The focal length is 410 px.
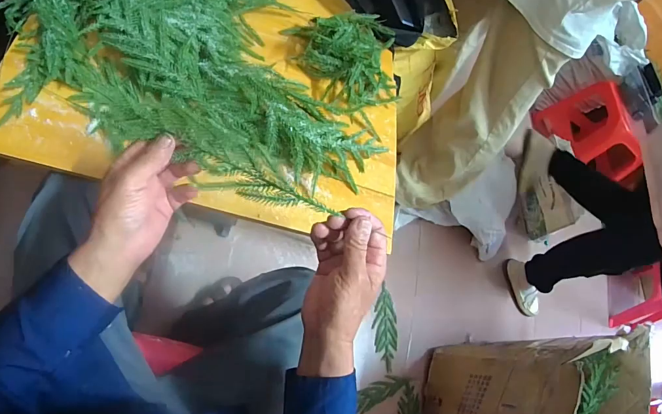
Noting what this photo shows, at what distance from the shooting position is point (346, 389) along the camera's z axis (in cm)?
38.0

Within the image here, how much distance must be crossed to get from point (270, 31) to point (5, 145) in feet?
1.389

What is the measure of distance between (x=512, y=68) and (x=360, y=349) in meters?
0.788

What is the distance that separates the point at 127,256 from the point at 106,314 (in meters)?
0.074

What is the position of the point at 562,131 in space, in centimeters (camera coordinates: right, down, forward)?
(113.8, -34.1, 168.0)

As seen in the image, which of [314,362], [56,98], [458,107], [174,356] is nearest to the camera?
[314,362]

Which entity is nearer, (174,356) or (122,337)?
(122,337)

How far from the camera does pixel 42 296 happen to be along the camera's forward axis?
0.938 feet

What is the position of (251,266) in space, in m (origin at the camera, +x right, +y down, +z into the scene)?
(-0.194, 0.148, 0.978)

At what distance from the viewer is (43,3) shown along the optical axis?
398mm

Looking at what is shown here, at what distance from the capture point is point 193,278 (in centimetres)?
91.6

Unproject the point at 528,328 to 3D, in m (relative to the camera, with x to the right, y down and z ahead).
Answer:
(0.801, 0.450, 1.397)

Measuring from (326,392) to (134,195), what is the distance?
0.260 meters

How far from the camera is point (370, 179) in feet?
1.873

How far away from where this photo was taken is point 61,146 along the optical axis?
15.82 inches

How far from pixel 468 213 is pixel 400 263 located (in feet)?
0.899

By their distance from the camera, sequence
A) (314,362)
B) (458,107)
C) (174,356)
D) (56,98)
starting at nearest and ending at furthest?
(314,362) → (56,98) → (174,356) → (458,107)

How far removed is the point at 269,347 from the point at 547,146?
3.948 ft

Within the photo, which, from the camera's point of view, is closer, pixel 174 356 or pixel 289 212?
pixel 289 212

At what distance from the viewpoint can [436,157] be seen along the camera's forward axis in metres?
1.050

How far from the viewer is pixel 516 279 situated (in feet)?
4.439

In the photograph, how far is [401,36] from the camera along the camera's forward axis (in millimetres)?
671
